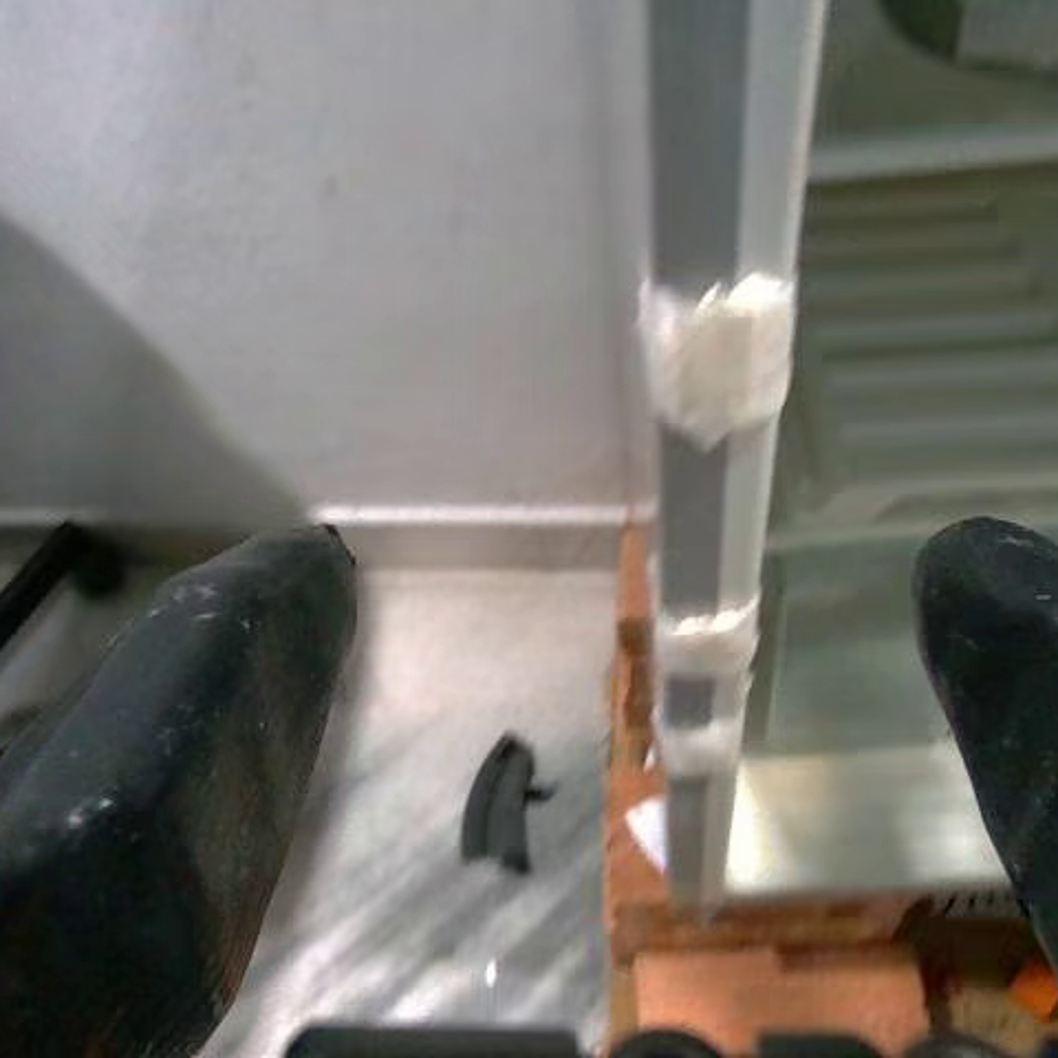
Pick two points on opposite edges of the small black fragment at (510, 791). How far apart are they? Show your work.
Physical size ≈ 11.2 cm
Opposite edges: (491, 859), (525, 741)
Size in the image = √((525 - 491)² + (859 - 741)²) = 123 px
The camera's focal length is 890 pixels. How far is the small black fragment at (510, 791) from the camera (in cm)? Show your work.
Depth = focal length · physical size / size in the image = 890 · 11.2 / 123 = 81.0 cm
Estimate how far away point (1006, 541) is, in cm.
8.8
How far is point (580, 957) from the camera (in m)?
0.743
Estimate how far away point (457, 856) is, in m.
0.805
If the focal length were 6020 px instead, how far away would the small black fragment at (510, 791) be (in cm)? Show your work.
Depth = focal length · physical size / size in the image = 6020 · 11.2 / 123 = 548.2 cm
